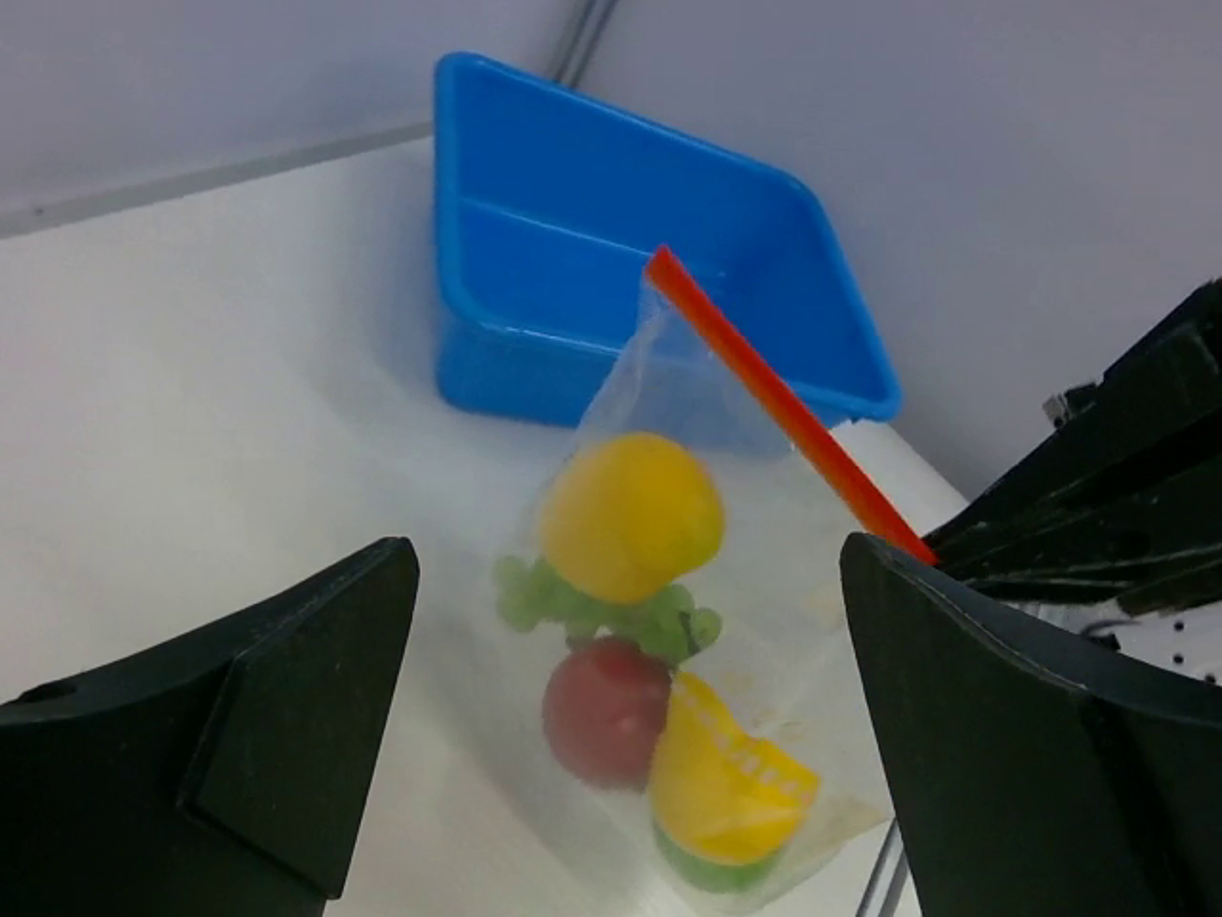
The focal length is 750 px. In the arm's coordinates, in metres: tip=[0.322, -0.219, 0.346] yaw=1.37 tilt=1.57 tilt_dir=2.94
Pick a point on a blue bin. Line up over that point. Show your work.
Blue bin: at (535, 363)
Going straight down, the gripper lands at: (375, 870)
Gap right in the image ≈ 0.030 m
Gap up in the image ≈ 0.292 m
Image right, in the arm's axes = (cos(yaw), sin(yaw)) = (cos(1.37), sin(1.37)) = (0.199, 0.980)
Image up, in the arm's axes = (-sin(yaw), cos(yaw)) = (-0.980, 0.199)
Move = gap right × image right + gap up × image up = 0.030 × (0.199, 0.980) + 0.292 × (-0.980, 0.199) = (-0.280, 0.088) m
New position = tip + move = (0.322, -0.219) + (-0.280, 0.088) = (0.042, -0.131) m
Distance to move = √((-0.280)² + 0.088²) = 0.294 m
Lined up already (within 0.02 m)? 0.294 ≥ 0.02, so no
